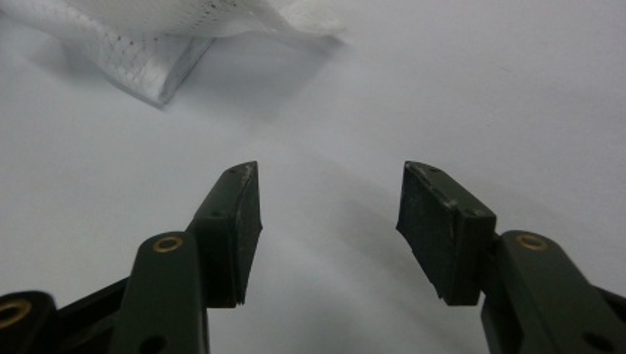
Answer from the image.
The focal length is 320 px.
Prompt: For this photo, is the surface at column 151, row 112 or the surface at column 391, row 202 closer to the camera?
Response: The surface at column 391, row 202.

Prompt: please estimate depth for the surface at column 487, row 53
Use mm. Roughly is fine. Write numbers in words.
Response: One hundred fifty-eight millimetres.

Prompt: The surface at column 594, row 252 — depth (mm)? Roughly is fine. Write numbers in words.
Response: One hundred thirteen millimetres.

